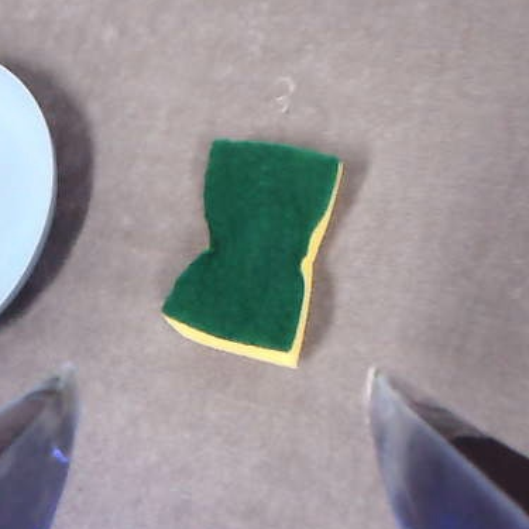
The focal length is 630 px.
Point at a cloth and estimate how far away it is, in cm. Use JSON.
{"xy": [258, 250], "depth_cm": 29.9}
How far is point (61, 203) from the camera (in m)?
0.380
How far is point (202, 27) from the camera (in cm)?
39.0
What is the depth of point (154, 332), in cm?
33.8
